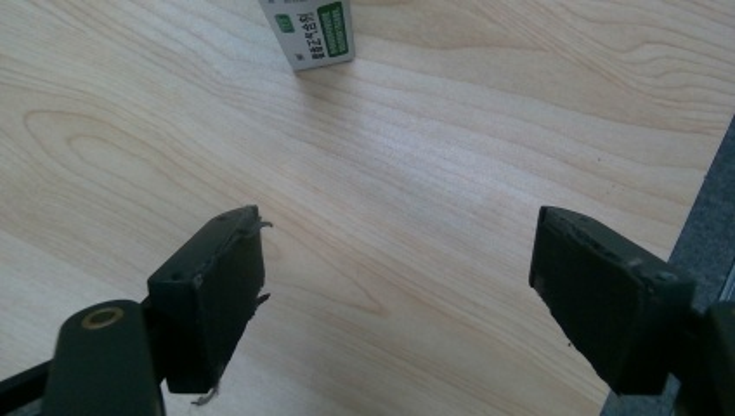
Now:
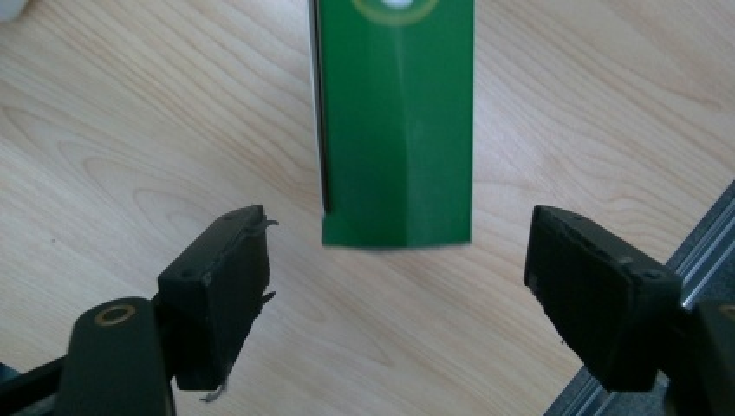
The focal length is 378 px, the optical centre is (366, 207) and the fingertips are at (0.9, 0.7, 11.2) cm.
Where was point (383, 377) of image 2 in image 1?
[378, 334]
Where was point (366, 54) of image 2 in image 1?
out of view
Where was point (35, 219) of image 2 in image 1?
out of view
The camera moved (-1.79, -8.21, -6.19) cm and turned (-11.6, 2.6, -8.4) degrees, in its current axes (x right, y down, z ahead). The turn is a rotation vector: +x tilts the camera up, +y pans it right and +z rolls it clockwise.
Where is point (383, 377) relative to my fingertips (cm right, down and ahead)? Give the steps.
Same point in image 1: (378, 334)
Lens distortion: small
Corrected for the turn = (378, 334) rotated by (11.6, -2.6, 8.4) degrees = (348, 253)
Shift in y = 253 - 377 = -124 px
Pixels from centre = 253 - 207 = 46 px
Depth = (focal length × move down - pixels from centre × move ahead) / shift = (378 × (-8.21) - 46 × (-6.19)) / (-124) = (-3103.38 - (-284.74)) / (-124) = -2818.64 / (-124) = 22.7 cm
Right of the camera = (x - centre x) × depth / focal length = (383 - 366) × 22.7 / 378 = 1.0 cm
Down from the camera = (y - centre y) × depth / focal length = (377 - 207) × 22.7 / 378 = 10.2 cm
From the fingertips = (right, down, depth) - fingertips = (1.0, 10.2, 22.7) - (0.9, 0.7, 11.2) = (0.1, 9.5, 11.5) cm
Is that point where the fingertips would close? no
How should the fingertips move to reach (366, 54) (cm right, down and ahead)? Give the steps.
Same point in image 1: out of view, so can't triangulate
Depth ≈ 10.4 cm
Right of the camera = (x - centre x) × depth / focal length = (366 - 366) × 10.4 / 378 = 0.0 cm
Down from the camera = (y - centre y) × depth / focal length = (54 - 207) × 10.4 / 378 = -4.2 cm
From the fingertips = (right, down, depth) - fingertips = (0.0, -4.2, 10.4) - (0.9, 0.7, 11.2) = (-0.9, -4.9, -0.8) cm
Is that point where the fingertips would close? no
